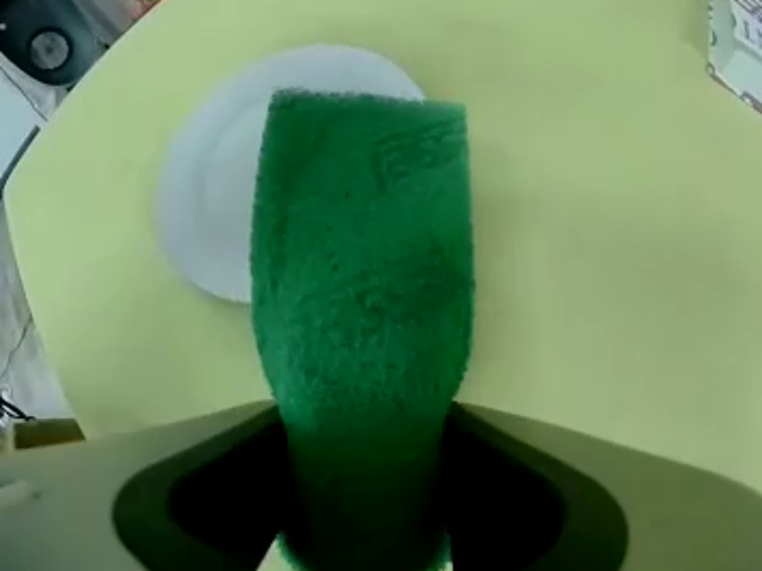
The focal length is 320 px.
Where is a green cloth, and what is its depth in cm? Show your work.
Pixel: (361, 243)
Edges: (258, 343), (469, 343)
Size in the image = 469 − 258 = 211 px
Real size ≈ 5.0 cm
Depth = focal length × real size ÷ size in the image = 320 × 5.0 ÷ 211 = 7.6 cm
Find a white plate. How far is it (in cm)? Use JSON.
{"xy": [209, 177], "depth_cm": 17.0}
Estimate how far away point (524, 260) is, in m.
0.13
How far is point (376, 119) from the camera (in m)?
0.07
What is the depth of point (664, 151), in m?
0.14
